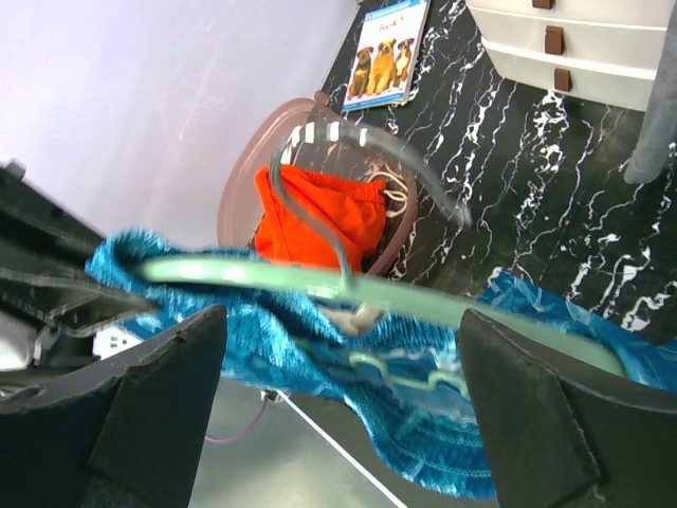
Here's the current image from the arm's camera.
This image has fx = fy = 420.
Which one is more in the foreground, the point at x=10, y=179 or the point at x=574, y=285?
the point at x=10, y=179
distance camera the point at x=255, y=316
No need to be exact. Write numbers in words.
two hundred thirty-three millimetres
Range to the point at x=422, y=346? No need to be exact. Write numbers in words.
two hundred twenty-eight millimetres
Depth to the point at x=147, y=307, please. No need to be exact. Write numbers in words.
two hundred thirty-seven millimetres
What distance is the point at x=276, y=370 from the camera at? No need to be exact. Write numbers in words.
two hundred sixty millimetres
